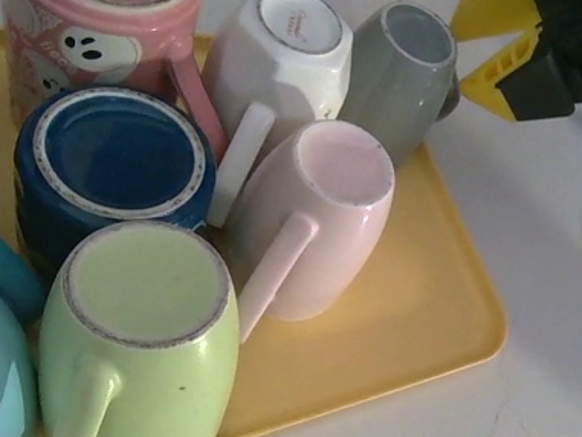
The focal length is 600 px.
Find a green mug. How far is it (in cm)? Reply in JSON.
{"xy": [138, 324], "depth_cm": 20.5}
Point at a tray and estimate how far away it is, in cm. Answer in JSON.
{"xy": [405, 339], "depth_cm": 38.1}
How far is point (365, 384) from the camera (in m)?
0.355
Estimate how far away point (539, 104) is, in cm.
36.2
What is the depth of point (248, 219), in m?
0.304
